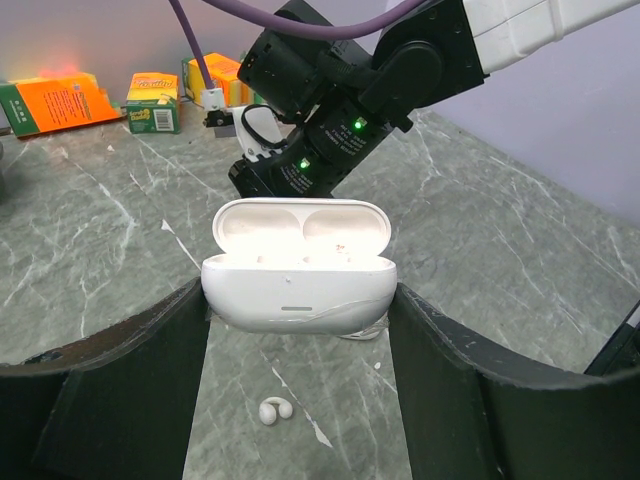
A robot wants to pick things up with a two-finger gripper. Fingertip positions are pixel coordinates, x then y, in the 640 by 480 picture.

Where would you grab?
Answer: [[267, 388], [282, 435]]

